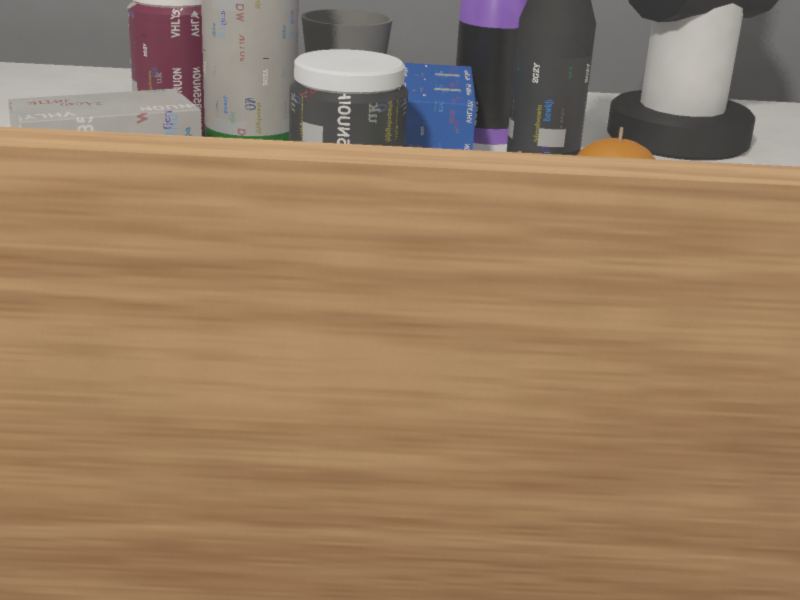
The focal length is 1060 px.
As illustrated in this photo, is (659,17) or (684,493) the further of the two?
(659,17)

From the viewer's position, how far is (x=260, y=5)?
2.639 feet

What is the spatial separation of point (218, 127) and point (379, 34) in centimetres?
20.4

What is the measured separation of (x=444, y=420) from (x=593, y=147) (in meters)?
0.482

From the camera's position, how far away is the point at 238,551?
377 mm

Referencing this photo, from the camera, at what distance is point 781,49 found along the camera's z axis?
4.374 feet

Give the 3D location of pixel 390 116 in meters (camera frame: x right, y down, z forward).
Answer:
(-0.007, -0.127, 0.738)

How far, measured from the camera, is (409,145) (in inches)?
33.81

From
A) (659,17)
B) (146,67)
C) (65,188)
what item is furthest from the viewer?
(659,17)

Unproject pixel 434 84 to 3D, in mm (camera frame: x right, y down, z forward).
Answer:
(29, -182, 899)

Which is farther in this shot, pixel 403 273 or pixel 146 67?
pixel 146 67

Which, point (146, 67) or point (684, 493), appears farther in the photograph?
point (146, 67)

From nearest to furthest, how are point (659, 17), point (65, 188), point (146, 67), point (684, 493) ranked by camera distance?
point (65, 188), point (684, 493), point (146, 67), point (659, 17)

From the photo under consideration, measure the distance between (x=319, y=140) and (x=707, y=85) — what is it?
430 millimetres

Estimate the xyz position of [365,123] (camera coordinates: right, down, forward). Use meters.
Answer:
(-0.024, -0.121, 0.729)

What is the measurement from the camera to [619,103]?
1.026 meters

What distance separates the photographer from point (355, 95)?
0.724 meters

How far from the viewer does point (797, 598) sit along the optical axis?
0.384m

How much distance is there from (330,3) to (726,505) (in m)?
1.060

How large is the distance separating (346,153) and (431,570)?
0.154m

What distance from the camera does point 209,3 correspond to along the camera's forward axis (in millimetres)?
814

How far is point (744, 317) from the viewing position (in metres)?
0.337

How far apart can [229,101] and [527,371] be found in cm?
55.0
